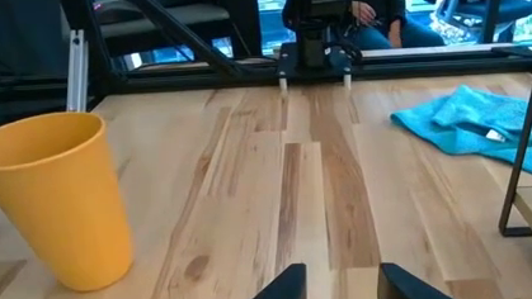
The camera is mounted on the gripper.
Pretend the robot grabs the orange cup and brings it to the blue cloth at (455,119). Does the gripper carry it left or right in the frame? right
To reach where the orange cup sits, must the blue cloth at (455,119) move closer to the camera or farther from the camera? closer
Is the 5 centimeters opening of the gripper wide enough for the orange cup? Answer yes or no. no
